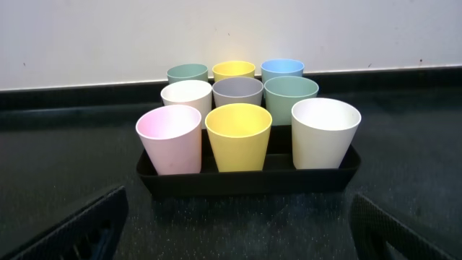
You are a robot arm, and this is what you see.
(1) If the white cup at pixel (326, 118) were dragged vertically to the bottom of the photo, would the bottom-right quarter contain it?
Solution: yes
(2) To correct an aim that landed on the pink cup at pixel (169, 125) when the white cup at pixel (326, 118) was the target, which way in the image should it move, right or left?
Solution: right
